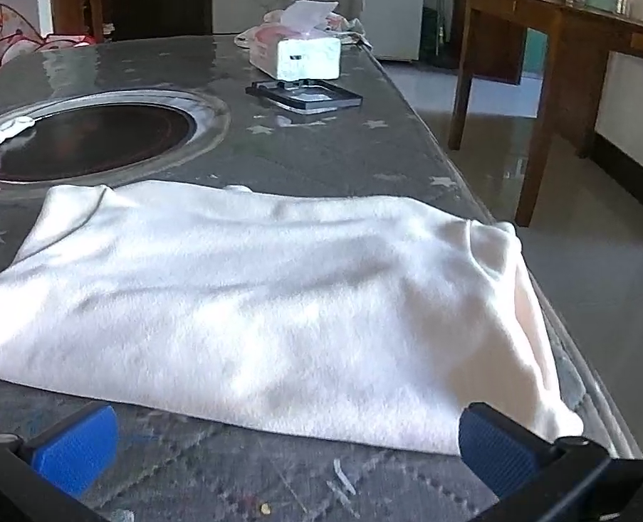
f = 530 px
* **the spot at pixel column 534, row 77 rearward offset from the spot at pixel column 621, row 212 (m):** 1.9
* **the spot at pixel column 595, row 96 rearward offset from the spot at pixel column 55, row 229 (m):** 2.1
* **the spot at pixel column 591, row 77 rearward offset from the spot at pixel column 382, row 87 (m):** 1.7
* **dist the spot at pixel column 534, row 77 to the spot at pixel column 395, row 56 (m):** 1.1
